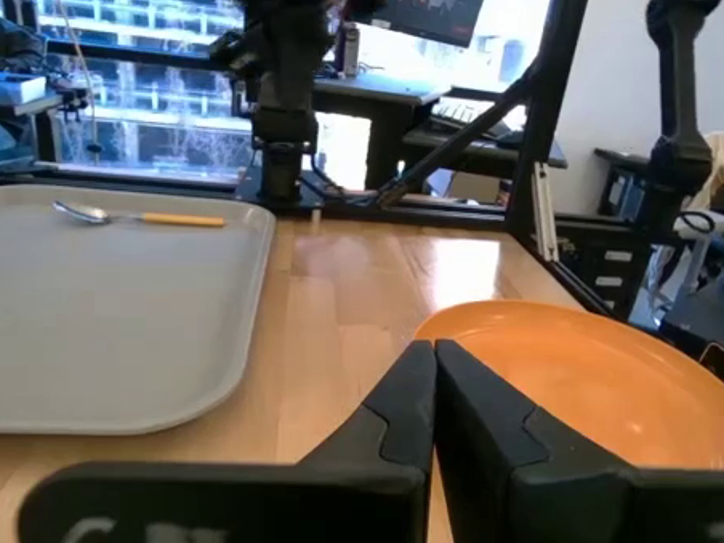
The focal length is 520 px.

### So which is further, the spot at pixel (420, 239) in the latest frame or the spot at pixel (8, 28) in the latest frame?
the spot at pixel (8, 28) in the latest frame

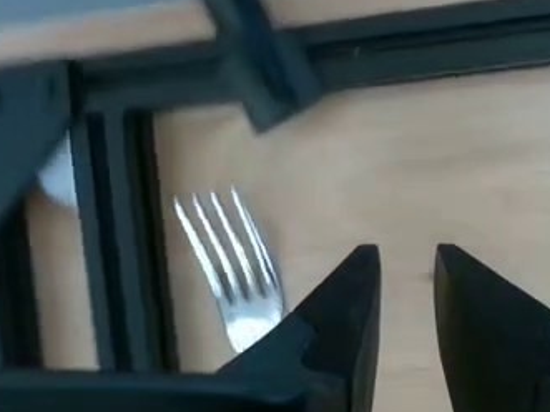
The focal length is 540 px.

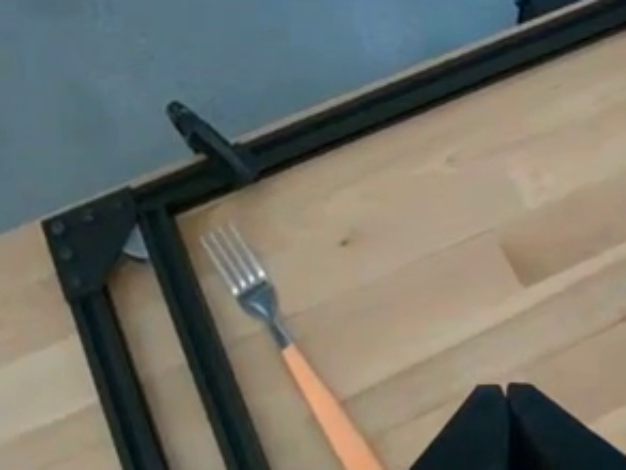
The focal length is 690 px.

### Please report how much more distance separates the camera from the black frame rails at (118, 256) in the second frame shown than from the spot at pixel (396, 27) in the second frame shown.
about 1.4 inches

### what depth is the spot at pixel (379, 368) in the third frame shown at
about 16.8 inches

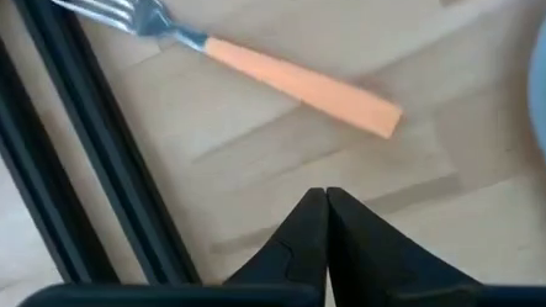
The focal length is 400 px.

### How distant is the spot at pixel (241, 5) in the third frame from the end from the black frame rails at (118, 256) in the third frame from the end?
about 3.6 inches

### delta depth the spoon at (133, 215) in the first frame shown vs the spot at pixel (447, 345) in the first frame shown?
about 21.7 inches

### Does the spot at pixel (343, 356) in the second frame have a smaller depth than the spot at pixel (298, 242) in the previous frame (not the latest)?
yep

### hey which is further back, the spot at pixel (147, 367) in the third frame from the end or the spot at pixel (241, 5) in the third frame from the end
the spot at pixel (147, 367) in the third frame from the end

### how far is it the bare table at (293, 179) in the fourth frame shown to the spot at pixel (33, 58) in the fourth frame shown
about 7.0 inches

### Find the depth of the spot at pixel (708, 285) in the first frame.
about 50.3 inches

